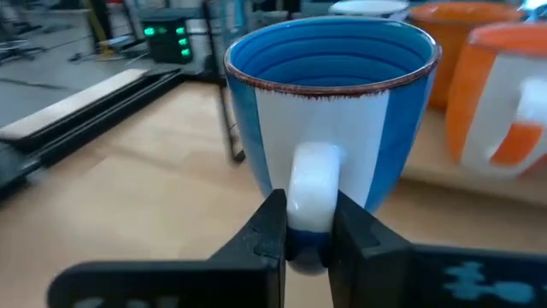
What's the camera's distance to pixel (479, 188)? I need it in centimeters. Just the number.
23.6
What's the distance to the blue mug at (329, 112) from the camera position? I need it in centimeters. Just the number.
9.3
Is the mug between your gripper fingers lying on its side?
No, the mug at my gripper is upright.
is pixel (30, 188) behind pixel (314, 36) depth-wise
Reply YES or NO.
YES
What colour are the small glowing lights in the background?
Green.
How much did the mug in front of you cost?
I can't tell from the photo.
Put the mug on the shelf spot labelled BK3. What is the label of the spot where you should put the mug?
BK3.
